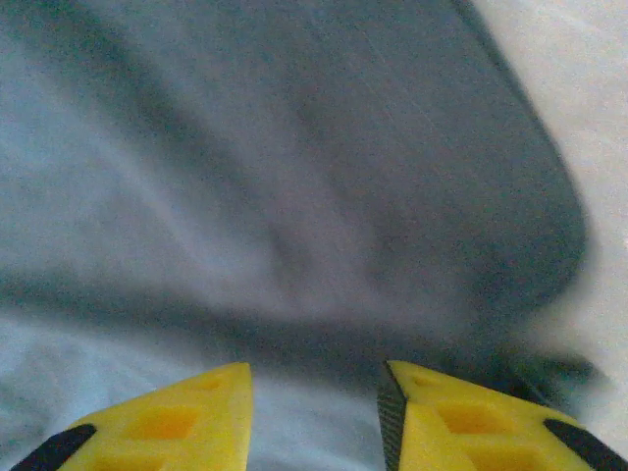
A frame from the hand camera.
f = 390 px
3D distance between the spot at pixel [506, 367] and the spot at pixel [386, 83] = 4 inches
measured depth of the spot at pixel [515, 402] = 3 inches
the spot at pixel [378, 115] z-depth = 4 inches
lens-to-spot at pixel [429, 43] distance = 3 inches
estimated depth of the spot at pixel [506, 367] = 5 inches
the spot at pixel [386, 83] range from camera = 3 inches
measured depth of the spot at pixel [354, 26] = 3 inches
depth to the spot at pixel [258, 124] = 4 inches
